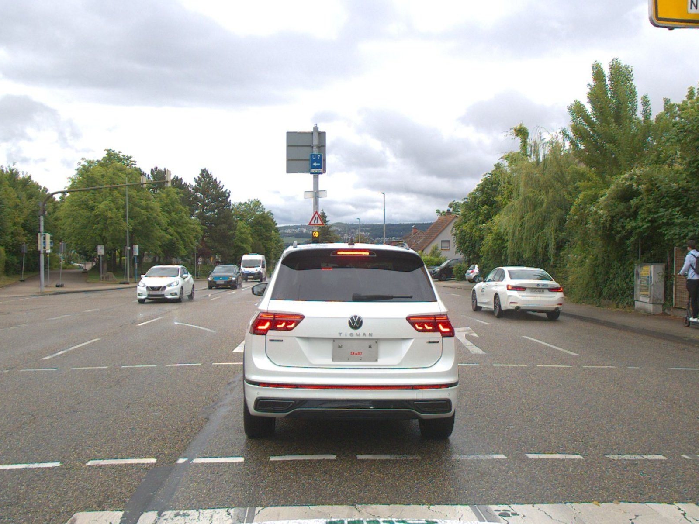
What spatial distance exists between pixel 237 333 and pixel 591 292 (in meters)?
15.2

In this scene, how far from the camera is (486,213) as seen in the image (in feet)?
156

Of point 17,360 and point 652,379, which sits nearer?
point 652,379

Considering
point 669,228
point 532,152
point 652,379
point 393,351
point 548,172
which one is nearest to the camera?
point 393,351

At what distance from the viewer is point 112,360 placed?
37.0 feet

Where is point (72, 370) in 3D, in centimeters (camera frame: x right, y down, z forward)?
(-402, 151, 1023)

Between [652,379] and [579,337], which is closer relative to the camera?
[652,379]

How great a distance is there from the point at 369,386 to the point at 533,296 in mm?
14761

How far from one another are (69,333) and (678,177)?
54.3 ft

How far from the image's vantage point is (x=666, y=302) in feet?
67.1

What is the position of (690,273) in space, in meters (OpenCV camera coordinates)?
(8.05, 0.25, 16.69)

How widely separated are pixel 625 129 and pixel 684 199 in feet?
15.4

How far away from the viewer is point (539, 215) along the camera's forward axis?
32.9 m

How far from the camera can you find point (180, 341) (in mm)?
13667

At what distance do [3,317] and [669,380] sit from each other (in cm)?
1939

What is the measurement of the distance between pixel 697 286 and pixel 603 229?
197 inches

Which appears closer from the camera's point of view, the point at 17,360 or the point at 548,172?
the point at 17,360

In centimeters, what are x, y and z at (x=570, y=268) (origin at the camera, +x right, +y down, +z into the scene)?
(902, 25, 2883)

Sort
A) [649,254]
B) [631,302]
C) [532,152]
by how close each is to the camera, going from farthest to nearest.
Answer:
[532,152], [631,302], [649,254]

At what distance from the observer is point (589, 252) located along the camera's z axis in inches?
965

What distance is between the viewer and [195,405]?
7.45 meters

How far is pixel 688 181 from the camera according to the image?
2026 cm

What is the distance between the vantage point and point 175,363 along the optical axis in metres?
10.7
